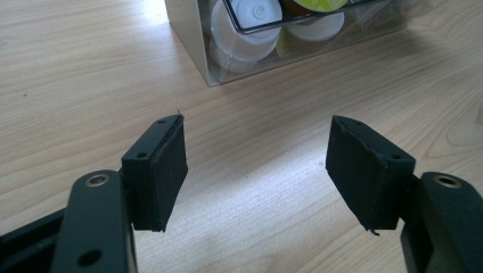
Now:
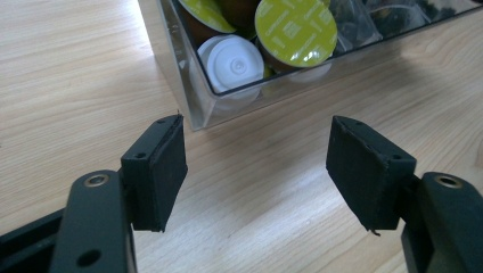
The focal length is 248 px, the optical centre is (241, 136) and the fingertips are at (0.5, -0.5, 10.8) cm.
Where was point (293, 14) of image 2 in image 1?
out of view
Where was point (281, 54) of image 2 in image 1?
out of view
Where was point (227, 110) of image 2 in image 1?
[244, 62]
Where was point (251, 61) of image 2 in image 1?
[271, 8]
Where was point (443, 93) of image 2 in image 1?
[448, 61]
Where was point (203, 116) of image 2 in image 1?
[220, 71]
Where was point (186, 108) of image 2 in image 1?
[204, 63]
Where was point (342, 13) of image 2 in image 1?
out of view
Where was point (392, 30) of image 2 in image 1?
out of view
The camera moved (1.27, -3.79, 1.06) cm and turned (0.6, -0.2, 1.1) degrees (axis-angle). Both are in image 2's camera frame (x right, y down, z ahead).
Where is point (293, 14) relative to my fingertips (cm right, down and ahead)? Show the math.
Match in image 1: out of view, so can't triangulate
Estimated depth ≈ 14.9 cm
Right of the camera = (x - centre x) · depth / focal length = (293 - 241) · 14.9 / 248 = 3.1 cm
Down from the camera = (y - centre y) · depth / focal length = (14 - 136) · 14.9 / 248 = -7.3 cm
From the fingertips = (right, down, depth) - fingertips = (3.1, -7.3, 14.9) - (0.5, -0.5, 10.8) = (2.6, -6.8, 4.1) cm
Between the fingers? no
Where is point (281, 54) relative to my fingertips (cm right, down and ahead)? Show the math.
Match in image 1: out of view, so can't triangulate
Estimated depth ≈ 14.3 cm
Right of the camera = (x - centre x) · depth / focal length = (281 - 241) · 14.3 / 248 = 2.3 cm
Down from the camera = (y - centre y) · depth / focal length = (54 - 136) · 14.3 / 248 = -4.7 cm
From the fingertips = (right, down, depth) - fingertips = (2.3, -4.7, 14.3) - (0.5, -0.5, 10.8) = (1.8, -4.2, 3.5) cm
Between the fingers? no
